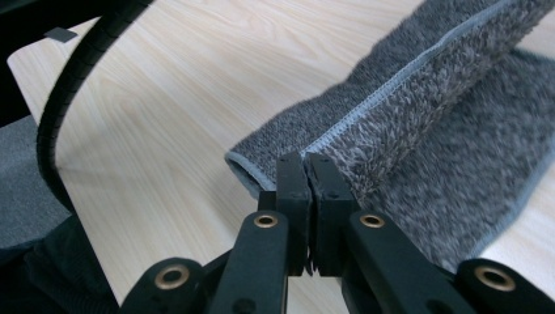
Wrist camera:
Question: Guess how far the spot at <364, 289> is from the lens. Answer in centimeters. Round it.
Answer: 7

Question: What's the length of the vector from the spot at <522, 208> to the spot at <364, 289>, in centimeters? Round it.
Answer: 16

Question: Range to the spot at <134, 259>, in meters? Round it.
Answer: 0.17

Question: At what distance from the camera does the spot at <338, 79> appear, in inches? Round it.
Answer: 10

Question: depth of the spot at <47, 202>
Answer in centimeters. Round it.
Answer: 107

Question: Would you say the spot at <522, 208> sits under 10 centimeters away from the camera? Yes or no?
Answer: no

